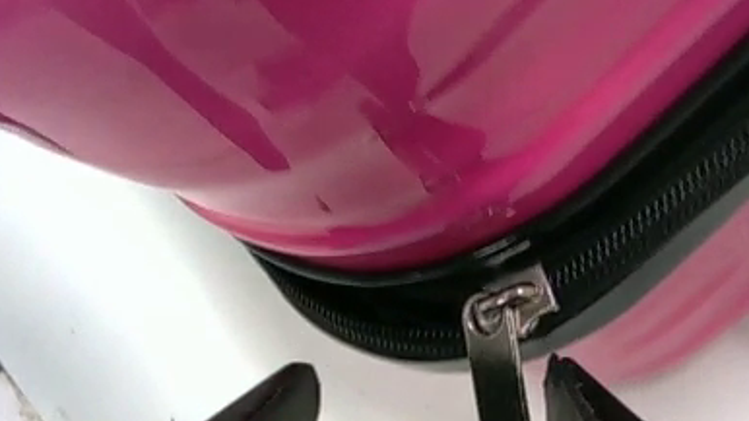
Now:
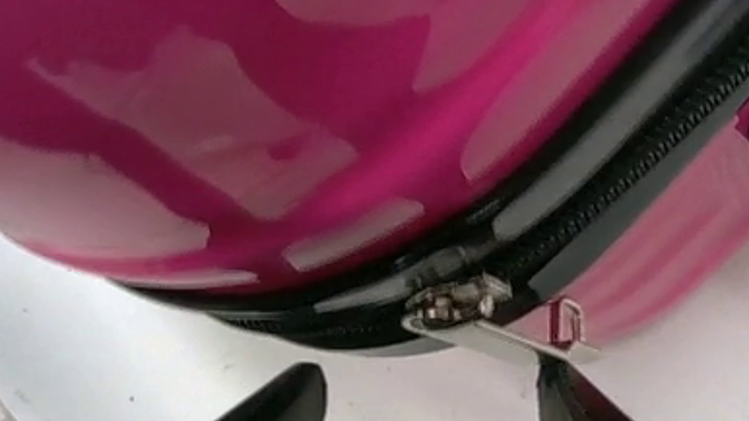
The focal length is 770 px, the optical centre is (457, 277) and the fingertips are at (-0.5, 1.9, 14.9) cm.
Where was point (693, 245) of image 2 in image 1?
[714, 298]
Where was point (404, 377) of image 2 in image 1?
[440, 412]
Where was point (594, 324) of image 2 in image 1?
[623, 369]
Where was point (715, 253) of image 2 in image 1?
[731, 309]
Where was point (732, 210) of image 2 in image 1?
out of view
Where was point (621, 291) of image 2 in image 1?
[650, 335]
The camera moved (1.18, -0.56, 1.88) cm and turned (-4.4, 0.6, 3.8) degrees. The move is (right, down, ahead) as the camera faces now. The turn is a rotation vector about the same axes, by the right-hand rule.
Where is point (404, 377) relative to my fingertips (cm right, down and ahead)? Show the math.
Same point in image 1: (440, 412)
Lens distortion: small
Without the rotation = (440, 412) rotated by (4.4, -0.6, -3.8) degrees = (439, 353)
Parallax in x = 439 - 404 = 35 px
Pixels from centre = 439 - 457 = -18 px
Depth = (focal length * move right - pixels from centre * move ahead) / parallax = (770 * 1.18 - (-18) * 1.88) / 35 = (908.6 - (-33.84)) / 35 = 942.44 / 35 = 26.9 cm
Right of the camera = (x - centre x) * depth / focal length = (404 - 457) * 26.9 / 770 = -1.9 cm
Down from the camera = (y - centre y) * depth / focal length = (377 - 277) * 26.9 / 770 = 3.5 cm
From the fingertips = (right, down, depth) - fingertips = (-1.9, 3.5, 26.9) - (-0.5, 1.9, 14.9) = (-1.4, 1.6, 12.0) cm
Would closing now pinch that exact spot? no
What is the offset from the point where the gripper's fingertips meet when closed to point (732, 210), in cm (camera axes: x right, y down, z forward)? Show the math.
Same point in image 1: out of view, so can't triangulate
Depth: about 17.3 cm
Right of the camera = (x - centre x) * depth / focal length = (732 - 457) * 17.3 / 770 = 6.2 cm
Down from the camera = (y - centre y) * depth / focal length = (210 - 277) * 17.3 / 770 = -1.5 cm
From the fingertips = (right, down, depth) - fingertips = (6.2, -1.5, 17.3) - (-0.5, 1.9, 14.9) = (6.7, -3.4, 2.4) cm
Would closing now pinch that exact spot? no
